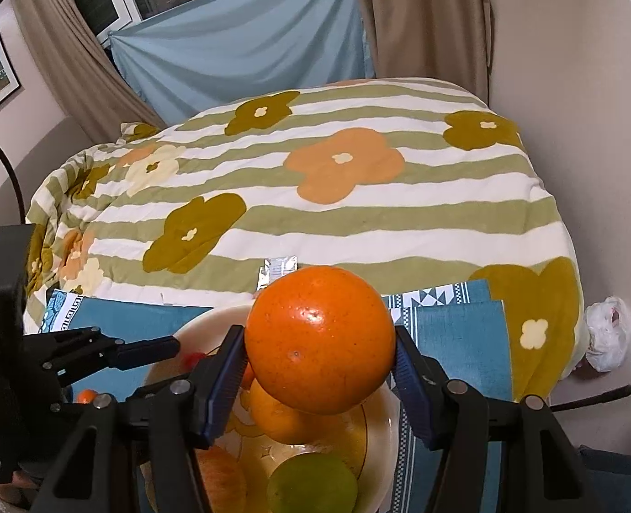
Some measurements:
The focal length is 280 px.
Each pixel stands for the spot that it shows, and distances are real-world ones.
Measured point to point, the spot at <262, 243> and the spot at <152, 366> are 38 centimeters apart.
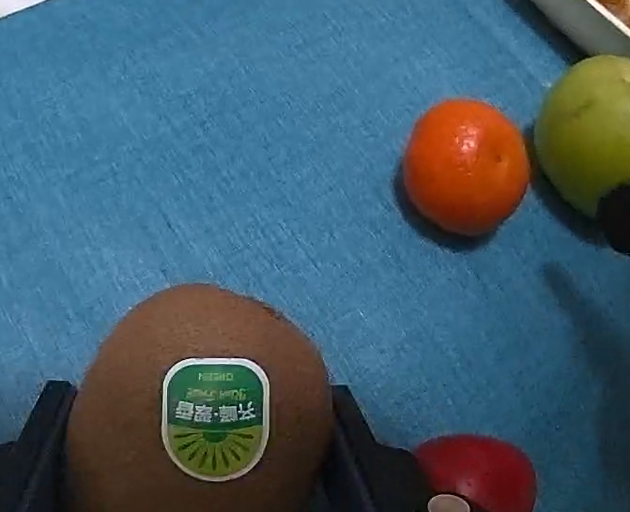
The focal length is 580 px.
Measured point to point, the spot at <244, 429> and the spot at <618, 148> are 13 centimeters apart.
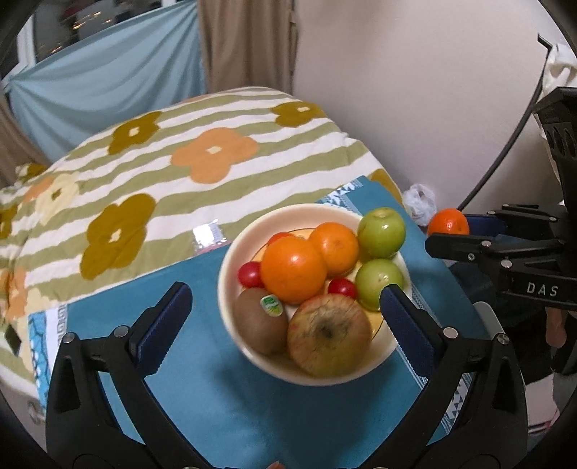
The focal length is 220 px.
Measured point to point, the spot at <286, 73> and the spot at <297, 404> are 141 centimeters apart.
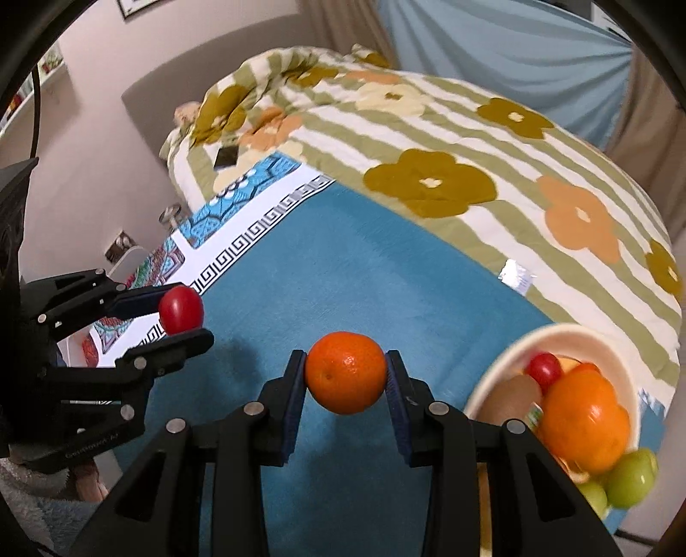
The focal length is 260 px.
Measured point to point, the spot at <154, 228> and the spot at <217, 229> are 120 centimeters apart.
